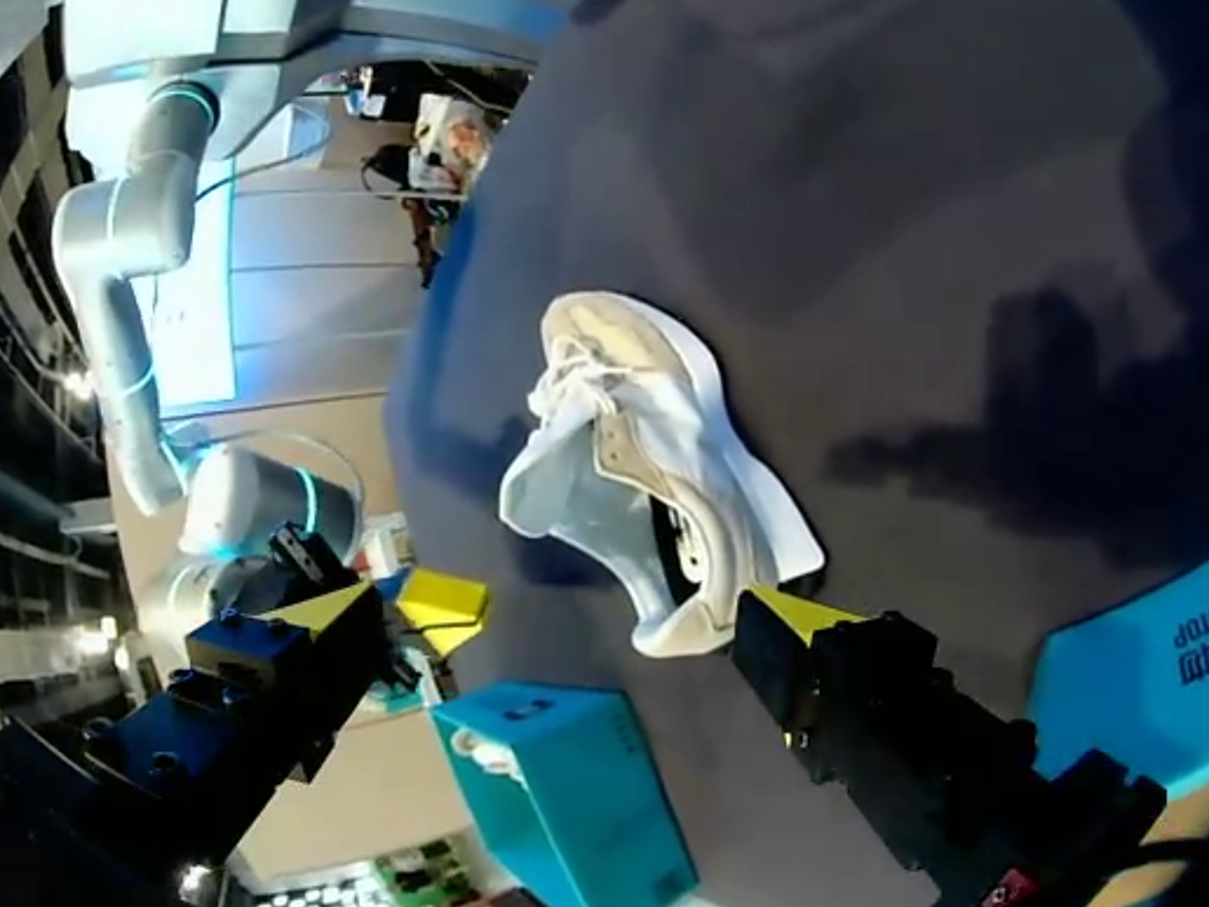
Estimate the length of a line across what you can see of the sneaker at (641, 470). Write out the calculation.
True span: about 14.0 cm
Edge pixels: (558, 536), (726, 405)
Span in pixels = sqrt((726 - 558)^2 + (536 - 405)^2) = 213 px
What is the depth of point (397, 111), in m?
2.277
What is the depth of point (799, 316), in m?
0.276
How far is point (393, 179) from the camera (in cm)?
262.8
